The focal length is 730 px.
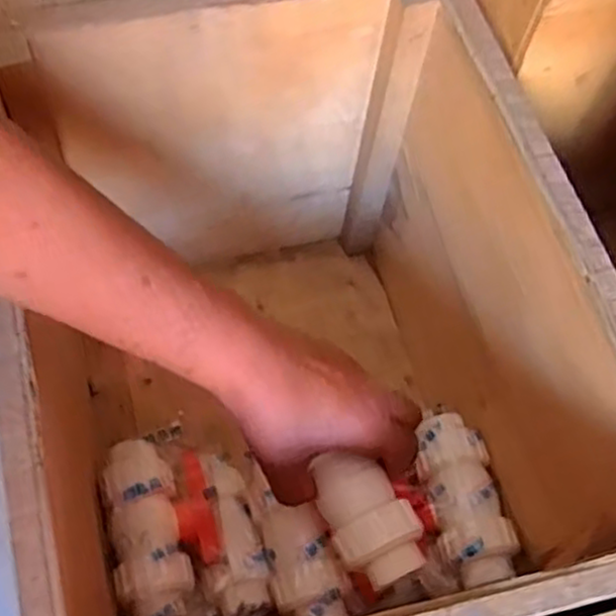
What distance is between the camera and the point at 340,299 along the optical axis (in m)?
0.694

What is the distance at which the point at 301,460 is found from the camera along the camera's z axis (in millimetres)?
395

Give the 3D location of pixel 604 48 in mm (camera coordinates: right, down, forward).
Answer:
(178, -152, 490)

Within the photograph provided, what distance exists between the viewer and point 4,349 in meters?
0.333

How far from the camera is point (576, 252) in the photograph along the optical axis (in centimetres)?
40.2

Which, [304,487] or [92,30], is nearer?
[304,487]

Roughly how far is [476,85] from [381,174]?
15.2 centimetres

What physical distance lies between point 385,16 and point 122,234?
11.52 inches

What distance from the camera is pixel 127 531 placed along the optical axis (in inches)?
17.48

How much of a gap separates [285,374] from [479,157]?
0.210 metres

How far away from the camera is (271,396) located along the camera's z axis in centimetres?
36.8

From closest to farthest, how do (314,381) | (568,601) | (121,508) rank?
(568,601), (314,381), (121,508)

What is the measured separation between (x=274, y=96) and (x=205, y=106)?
5.1 centimetres

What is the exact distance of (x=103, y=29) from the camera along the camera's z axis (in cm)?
46.9

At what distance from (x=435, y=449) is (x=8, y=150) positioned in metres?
0.344

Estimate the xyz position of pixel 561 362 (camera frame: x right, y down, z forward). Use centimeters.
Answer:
(14.3, 3.3, 42.6)

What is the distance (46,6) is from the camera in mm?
486

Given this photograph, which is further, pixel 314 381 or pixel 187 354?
pixel 314 381

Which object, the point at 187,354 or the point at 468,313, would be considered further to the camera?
the point at 468,313

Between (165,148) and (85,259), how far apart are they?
1.018ft

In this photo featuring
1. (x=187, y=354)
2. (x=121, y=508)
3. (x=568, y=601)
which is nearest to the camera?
(x=568, y=601)

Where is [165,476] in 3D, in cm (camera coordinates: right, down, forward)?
(-9.8, 11.5, 48.1)

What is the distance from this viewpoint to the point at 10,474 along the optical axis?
301mm
